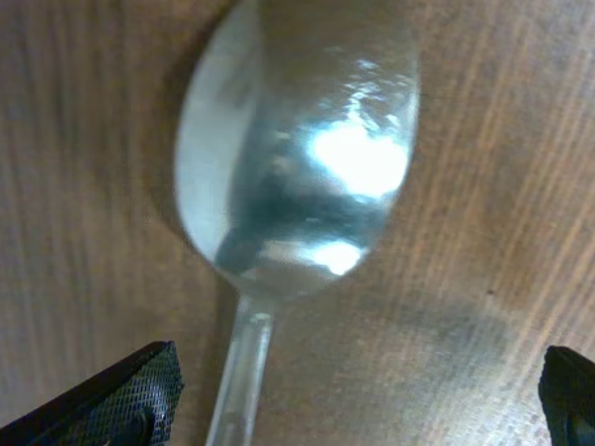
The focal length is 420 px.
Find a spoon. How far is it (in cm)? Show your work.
Pixel: (298, 132)
Edge pixels: (176, 199), (385, 220)
Size in pixels = sqrt((385 - 176)^2 + (220 - 199)^2) = 210 px
True size ≈ 4.0 cm
Distance from the camera = focal length * true size / size in pixels = 420 * 4.0 / 210 = 8.0 cm
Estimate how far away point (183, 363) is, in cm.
11.8
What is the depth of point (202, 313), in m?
0.110
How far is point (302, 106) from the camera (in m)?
0.076
